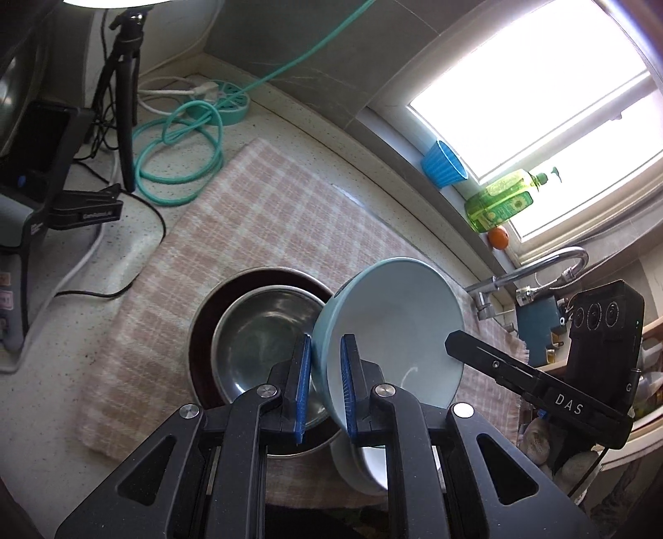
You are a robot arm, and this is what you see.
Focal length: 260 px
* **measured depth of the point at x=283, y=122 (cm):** 43.0
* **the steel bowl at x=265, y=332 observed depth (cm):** 18.3
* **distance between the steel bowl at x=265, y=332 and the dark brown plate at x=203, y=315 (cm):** 5.0
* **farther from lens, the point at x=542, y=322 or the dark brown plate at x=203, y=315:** point at x=542, y=322
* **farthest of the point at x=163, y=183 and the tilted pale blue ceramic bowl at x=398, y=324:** point at x=163, y=183
